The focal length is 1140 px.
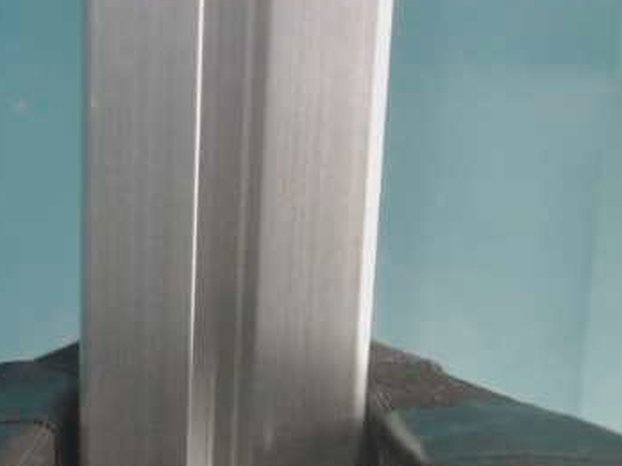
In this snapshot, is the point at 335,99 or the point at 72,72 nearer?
the point at 335,99

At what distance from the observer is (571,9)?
1.585ft

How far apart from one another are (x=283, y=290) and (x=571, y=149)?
394mm

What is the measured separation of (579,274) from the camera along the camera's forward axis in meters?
0.50

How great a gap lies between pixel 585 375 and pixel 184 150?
1.385 feet

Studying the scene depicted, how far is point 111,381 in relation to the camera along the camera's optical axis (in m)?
0.12

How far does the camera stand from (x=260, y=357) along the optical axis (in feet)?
0.38

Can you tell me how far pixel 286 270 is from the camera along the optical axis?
0.12 m

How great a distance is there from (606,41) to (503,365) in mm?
144

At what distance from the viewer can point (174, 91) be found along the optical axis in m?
0.11

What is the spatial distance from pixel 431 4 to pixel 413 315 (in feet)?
0.43

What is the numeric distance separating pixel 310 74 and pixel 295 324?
0.083ft

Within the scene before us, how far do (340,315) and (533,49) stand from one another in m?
0.39

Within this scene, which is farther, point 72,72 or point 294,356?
point 72,72

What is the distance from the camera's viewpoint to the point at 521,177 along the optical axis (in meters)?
0.49

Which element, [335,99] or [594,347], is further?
[594,347]

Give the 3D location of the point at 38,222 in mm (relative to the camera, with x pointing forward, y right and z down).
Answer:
(476, -115, -5)

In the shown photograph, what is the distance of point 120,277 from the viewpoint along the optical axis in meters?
0.11

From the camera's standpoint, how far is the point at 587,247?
1.635 feet

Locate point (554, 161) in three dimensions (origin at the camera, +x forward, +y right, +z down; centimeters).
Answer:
(49.2, 10.3, -3.0)

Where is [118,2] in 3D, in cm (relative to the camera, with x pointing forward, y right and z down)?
(11.0, -1.9, -2.2)
